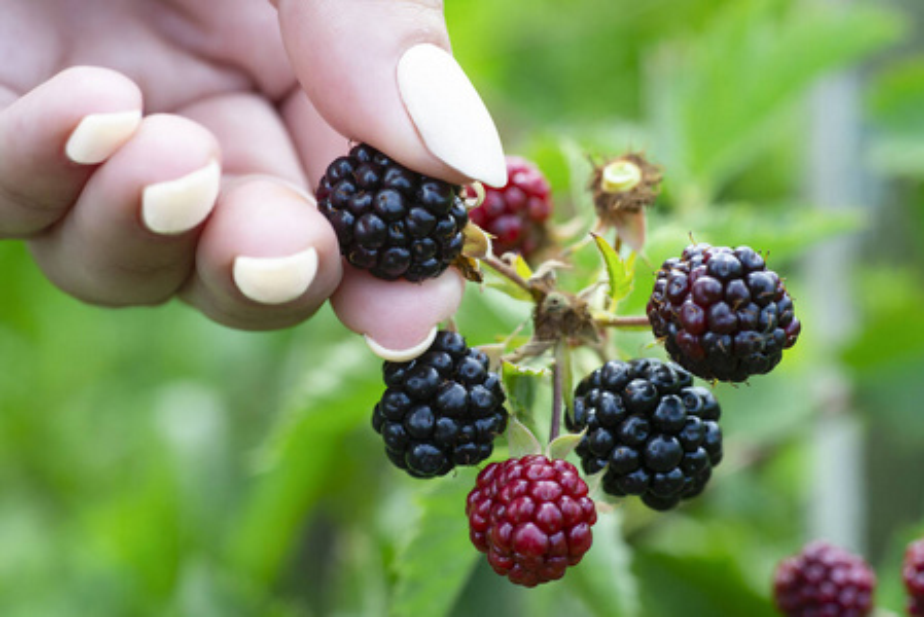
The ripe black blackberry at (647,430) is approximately 2 cm in width.
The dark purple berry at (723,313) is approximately 2 cm in width.
